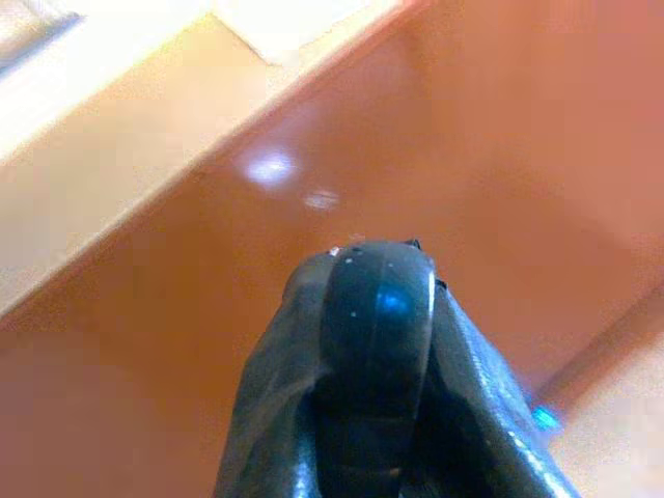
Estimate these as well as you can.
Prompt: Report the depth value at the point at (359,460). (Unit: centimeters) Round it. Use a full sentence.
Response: Along the camera's viewing axis, the point at (359,460) is 6 centimeters out.

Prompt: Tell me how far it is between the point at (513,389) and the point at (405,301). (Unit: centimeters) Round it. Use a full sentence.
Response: The actual distance between the point at (513,389) and the point at (405,301) is close to 2 centimeters.

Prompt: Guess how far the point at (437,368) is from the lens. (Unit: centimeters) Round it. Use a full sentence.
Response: From the lens, the point at (437,368) is about 6 centimeters away.

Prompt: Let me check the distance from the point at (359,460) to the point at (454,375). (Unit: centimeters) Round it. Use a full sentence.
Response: The distance from the point at (359,460) to the point at (454,375) is 2 centimeters.

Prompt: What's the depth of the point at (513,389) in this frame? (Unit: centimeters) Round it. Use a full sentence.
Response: The range from the camera to the point at (513,389) is 6 centimeters.

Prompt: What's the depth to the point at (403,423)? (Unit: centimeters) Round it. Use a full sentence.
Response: The estimated depth of the point at (403,423) from the camera is 6 centimeters.

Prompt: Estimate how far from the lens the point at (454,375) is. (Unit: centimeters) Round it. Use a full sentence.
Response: Measured from the camera, the point at (454,375) is 6 centimeters away.

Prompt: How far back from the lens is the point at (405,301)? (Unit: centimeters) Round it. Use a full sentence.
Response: Relative to the camera, the point at (405,301) sits at a depth of 6 centimeters.

